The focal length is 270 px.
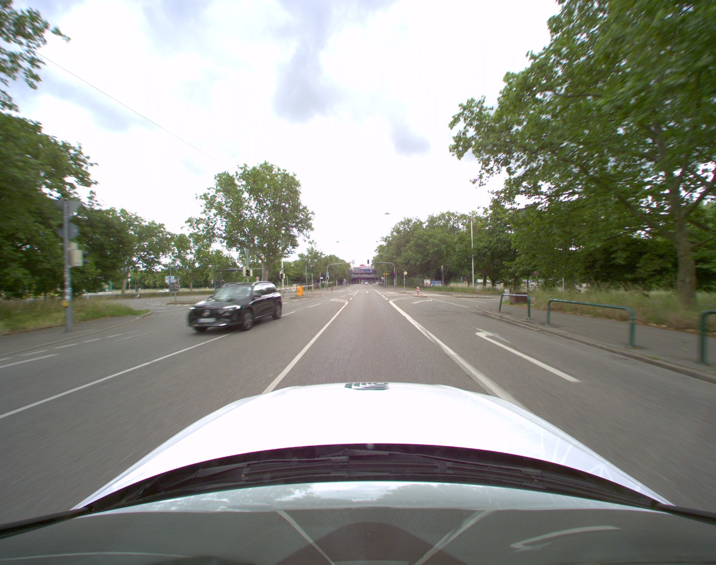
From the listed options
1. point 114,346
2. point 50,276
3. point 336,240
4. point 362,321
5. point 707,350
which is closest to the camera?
point 707,350

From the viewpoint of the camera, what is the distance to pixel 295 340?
719 cm

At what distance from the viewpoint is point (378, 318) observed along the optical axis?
1113cm

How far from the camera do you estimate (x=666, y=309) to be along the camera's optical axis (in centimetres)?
803

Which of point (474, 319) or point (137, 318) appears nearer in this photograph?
point (474, 319)

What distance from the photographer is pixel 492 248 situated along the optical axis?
118 ft

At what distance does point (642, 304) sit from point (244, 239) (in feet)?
111

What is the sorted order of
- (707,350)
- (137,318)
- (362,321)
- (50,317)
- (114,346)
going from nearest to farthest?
(707,350) < (114,346) < (362,321) < (50,317) < (137,318)

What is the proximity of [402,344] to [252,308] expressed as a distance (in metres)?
5.70

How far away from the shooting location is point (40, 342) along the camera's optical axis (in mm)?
7924

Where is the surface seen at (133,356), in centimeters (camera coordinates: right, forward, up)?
(-522, 610, -170)

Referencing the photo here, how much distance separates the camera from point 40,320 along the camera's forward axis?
10.8 m

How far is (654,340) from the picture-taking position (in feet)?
20.7

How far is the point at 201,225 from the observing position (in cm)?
3100

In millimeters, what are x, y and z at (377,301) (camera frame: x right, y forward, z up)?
(1110, 20662, -1579)

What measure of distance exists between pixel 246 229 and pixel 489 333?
30.8m

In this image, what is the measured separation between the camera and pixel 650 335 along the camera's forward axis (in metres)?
6.72

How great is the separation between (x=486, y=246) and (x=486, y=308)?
24.5 m

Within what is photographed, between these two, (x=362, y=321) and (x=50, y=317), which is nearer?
(x=362, y=321)

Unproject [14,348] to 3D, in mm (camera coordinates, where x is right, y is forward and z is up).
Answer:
(-9385, 7207, -1786)

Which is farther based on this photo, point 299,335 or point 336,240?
point 336,240

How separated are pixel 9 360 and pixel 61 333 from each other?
140 inches

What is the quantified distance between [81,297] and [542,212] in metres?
28.1
